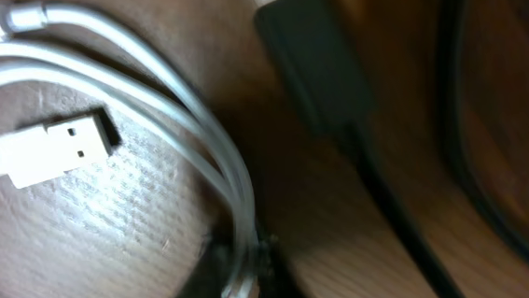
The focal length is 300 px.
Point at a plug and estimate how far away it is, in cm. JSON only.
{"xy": [43, 150], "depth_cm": 8.1}
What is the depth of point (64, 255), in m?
0.098
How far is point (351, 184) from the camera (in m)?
0.088
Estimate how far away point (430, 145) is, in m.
0.082
